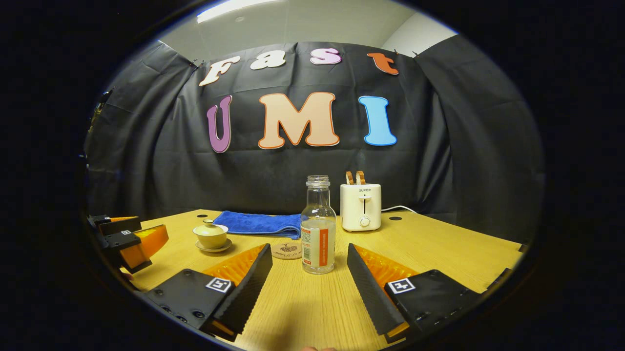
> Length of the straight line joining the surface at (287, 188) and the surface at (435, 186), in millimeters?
771 millimetres
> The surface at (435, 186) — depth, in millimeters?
643 millimetres
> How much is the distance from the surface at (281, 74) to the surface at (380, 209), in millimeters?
910 millimetres
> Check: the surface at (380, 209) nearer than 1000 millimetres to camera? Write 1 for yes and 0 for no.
1
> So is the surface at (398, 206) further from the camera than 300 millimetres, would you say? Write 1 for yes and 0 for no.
1
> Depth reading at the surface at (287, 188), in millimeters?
710 millimetres
